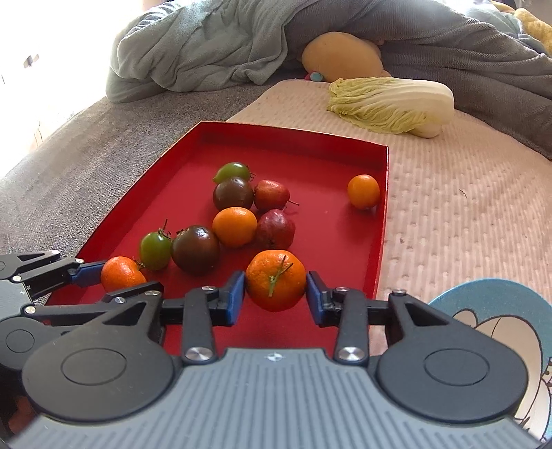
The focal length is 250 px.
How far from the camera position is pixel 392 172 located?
27.1 centimetres

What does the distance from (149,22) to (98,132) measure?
0.998ft

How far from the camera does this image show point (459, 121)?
1.153 feet

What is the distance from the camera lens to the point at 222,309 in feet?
0.313

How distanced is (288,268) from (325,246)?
9.1 cm

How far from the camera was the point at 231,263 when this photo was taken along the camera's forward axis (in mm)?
211

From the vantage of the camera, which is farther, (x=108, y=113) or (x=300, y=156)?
(x=108, y=113)

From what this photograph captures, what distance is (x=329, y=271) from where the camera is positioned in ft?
0.653

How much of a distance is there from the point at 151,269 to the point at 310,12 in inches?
21.47

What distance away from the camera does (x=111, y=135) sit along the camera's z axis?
1.463 feet

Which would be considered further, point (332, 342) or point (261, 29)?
point (261, 29)

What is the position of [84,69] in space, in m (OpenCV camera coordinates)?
(-1.300, -1.000, 1.180)

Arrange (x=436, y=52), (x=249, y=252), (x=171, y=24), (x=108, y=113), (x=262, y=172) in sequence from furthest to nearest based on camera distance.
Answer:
(x=108, y=113) → (x=171, y=24) → (x=436, y=52) → (x=262, y=172) → (x=249, y=252)

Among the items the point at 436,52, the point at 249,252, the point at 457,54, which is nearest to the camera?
the point at 249,252

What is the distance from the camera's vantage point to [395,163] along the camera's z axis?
0.917 ft

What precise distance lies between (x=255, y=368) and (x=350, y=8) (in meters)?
0.604

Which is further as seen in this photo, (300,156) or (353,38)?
(353,38)

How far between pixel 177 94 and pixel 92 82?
4.663 feet

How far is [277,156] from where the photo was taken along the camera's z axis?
0.303 metres

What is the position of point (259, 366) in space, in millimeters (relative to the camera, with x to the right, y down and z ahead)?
(-3, 35, 53)

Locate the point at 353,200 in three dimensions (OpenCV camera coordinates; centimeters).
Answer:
(7.2, -1.5, 23.2)

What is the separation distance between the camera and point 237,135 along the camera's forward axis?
1.036 ft

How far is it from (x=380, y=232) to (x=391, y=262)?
0.103 feet
